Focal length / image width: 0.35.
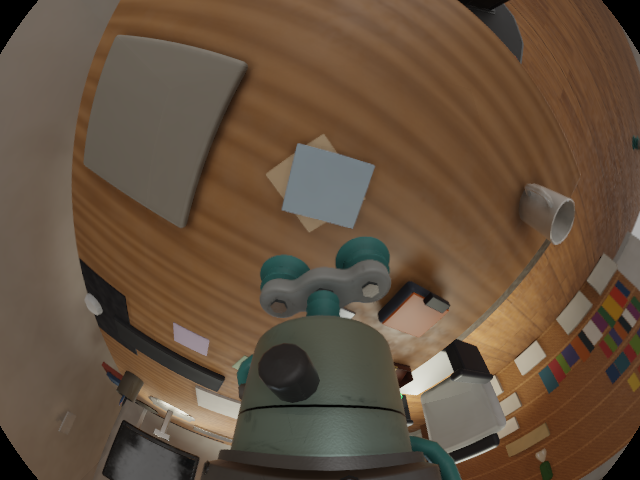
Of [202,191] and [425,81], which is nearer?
[425,81]

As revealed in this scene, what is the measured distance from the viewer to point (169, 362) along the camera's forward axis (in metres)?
0.56

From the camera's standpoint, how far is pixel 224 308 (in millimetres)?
432

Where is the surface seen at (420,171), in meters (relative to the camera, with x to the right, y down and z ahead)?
(0.147, -0.100, 0.293)

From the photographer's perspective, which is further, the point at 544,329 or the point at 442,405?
the point at 544,329

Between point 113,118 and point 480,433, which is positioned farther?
point 480,433

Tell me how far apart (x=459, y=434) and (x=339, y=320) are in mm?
1443

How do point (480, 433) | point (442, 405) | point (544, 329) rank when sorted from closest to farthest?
point (480, 433) → point (442, 405) → point (544, 329)

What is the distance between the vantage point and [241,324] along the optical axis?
0.45 metres

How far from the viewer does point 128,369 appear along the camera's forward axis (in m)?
0.75

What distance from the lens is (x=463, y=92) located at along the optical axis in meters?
0.23

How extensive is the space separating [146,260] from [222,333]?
0.817ft

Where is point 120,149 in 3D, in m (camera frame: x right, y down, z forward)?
(-0.349, -0.158, 0.256)

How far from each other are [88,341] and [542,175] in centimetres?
239.9

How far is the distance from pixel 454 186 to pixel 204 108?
0.39 m

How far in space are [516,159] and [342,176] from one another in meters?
0.32

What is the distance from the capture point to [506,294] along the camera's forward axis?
1359 millimetres

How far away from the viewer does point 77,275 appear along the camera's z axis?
0.71 metres

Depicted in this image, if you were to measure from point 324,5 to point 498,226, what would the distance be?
465 millimetres

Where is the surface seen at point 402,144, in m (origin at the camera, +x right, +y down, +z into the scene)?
(0.115, -0.133, 0.277)

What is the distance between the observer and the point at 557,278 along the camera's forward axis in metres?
1.31

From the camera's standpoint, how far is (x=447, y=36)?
0.19m

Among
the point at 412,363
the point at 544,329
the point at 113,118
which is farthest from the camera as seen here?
the point at 544,329
